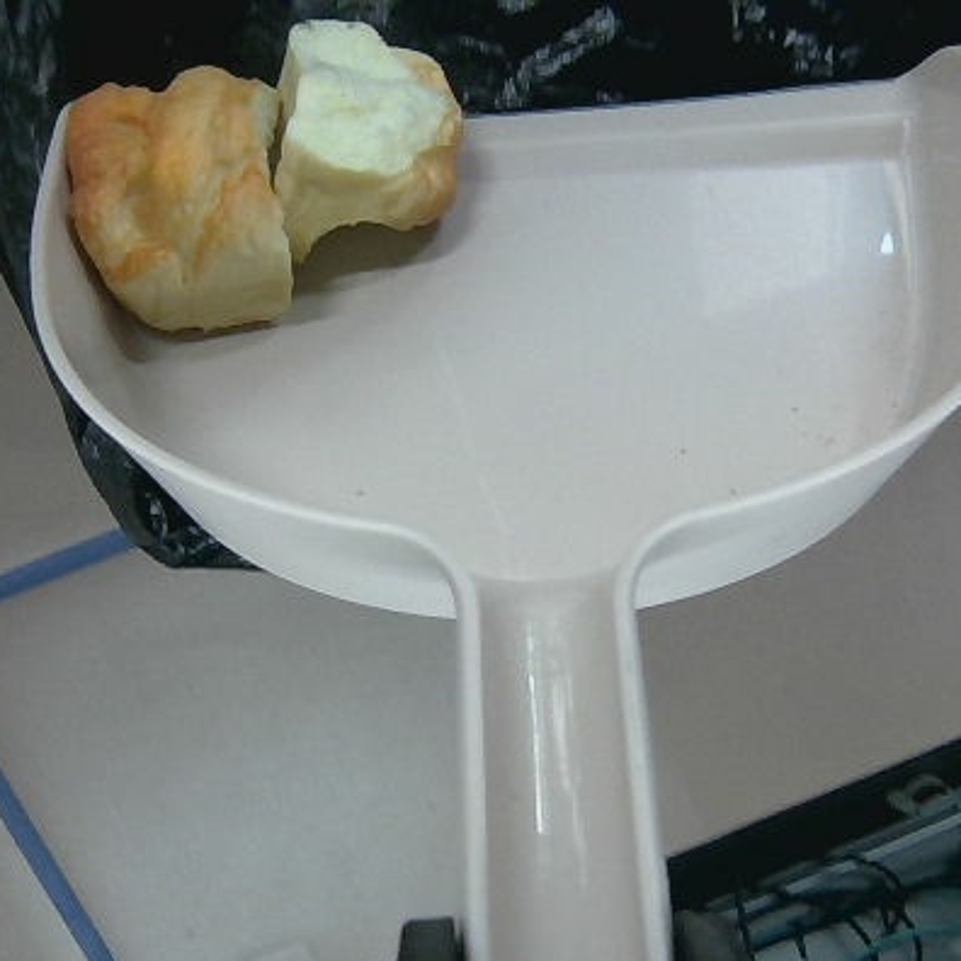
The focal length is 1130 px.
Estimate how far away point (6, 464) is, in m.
0.430
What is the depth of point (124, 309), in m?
0.259
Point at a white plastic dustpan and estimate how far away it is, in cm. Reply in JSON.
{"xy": [559, 411], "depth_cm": 25.6}
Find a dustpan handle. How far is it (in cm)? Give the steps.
Location: (564, 860)
Edges: (467, 872), (664, 869)
Size in the image = √((664 - 467)² + (872 - 869)²) = 197 px
Physical size ≈ 2.7 cm
Depth = focal length · physical size / size in the image = 1130 · 2.7 / 197 = 15.5 cm
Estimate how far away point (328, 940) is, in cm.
54.2
